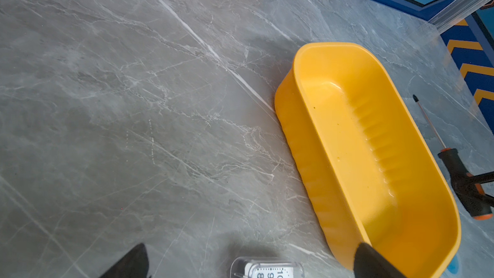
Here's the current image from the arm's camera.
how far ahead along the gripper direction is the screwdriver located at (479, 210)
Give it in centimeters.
15.4 cm
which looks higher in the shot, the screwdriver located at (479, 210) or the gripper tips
The screwdriver located at (479, 210)
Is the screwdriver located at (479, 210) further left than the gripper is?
Nope
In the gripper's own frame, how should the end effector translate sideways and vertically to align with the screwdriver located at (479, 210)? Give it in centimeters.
Right: 31.4 cm, down: 13.1 cm
